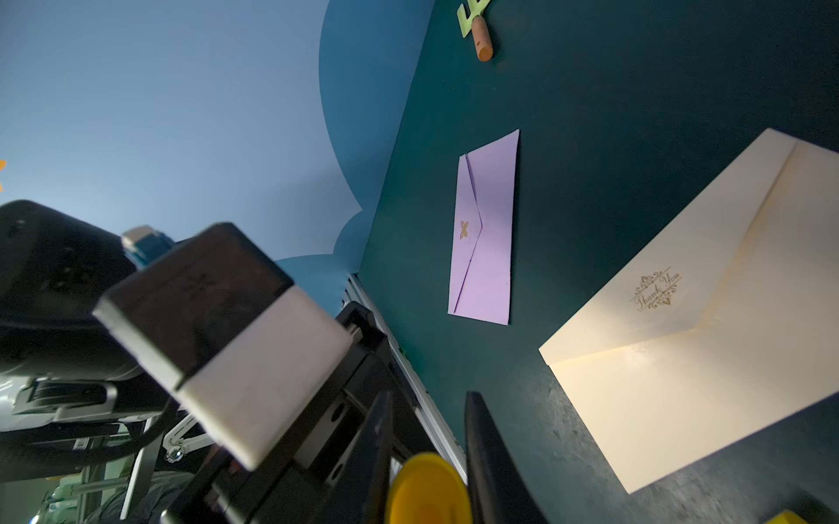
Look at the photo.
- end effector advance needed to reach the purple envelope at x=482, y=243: 11 inches
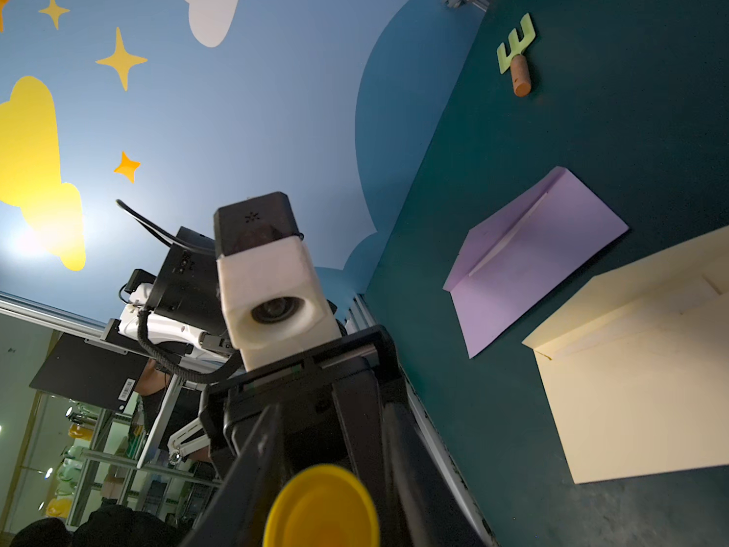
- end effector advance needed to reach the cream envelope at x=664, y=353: 5 inches
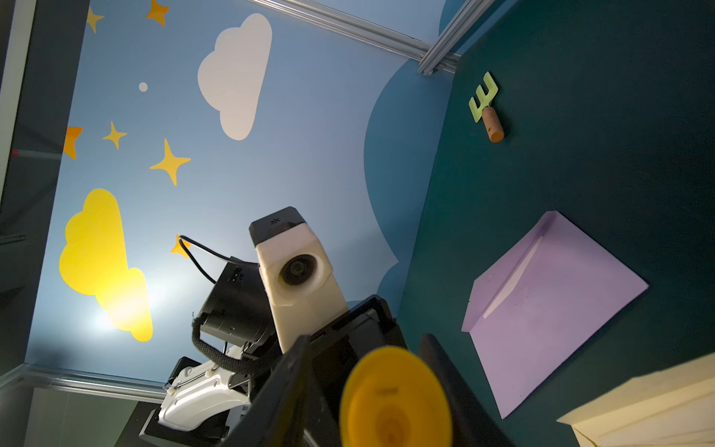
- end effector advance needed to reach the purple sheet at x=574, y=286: 5 inches
